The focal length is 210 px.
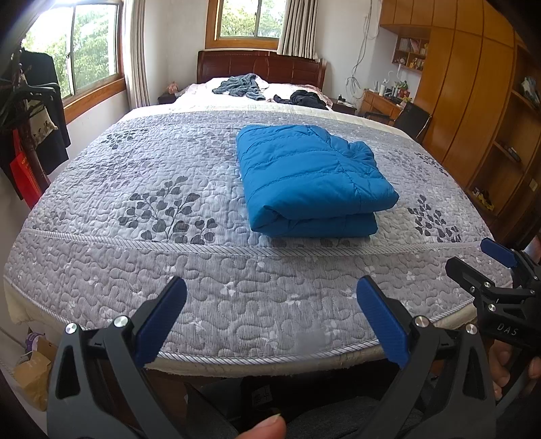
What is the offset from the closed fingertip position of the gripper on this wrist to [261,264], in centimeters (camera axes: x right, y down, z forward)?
(-1.4, 2.6, 16.8)

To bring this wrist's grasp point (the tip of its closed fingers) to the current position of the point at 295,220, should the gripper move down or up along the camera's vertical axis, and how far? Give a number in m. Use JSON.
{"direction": "up", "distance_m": 0.039}

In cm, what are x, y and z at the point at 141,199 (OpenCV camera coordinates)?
(-26.0, -4.8, 35.6)

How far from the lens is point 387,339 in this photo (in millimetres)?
73

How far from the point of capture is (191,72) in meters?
2.307

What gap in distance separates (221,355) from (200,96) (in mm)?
2475

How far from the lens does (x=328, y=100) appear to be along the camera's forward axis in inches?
93.28

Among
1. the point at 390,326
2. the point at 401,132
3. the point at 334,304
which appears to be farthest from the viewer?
the point at 401,132

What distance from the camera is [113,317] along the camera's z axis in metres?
0.205

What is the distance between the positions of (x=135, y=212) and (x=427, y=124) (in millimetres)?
2306

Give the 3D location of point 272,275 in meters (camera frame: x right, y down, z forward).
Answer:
(0.002, 0.075, 0.291)

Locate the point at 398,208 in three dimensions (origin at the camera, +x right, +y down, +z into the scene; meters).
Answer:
(0.302, -0.035, 0.430)

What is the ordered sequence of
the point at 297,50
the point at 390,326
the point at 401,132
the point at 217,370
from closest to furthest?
the point at 390,326, the point at 217,370, the point at 401,132, the point at 297,50

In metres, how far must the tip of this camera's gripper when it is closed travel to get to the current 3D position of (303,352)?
0.158

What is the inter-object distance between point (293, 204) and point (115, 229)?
0.317 metres

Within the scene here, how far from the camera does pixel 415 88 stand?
2.036 metres

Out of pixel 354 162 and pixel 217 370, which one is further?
pixel 354 162

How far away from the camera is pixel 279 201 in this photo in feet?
0.903

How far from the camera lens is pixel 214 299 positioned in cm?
25.5

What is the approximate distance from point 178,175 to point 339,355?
44.5 centimetres

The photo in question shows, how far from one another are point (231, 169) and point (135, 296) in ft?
1.070

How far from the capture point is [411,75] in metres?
2.014

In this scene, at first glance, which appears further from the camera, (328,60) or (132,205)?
(328,60)

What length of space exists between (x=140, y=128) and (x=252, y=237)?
62.6 centimetres

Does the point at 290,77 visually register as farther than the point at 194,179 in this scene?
Yes

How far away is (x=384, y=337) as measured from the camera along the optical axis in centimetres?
7.6

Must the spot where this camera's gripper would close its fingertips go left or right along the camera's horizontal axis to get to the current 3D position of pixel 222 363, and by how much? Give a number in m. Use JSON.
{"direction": "left", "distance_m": 0.058}
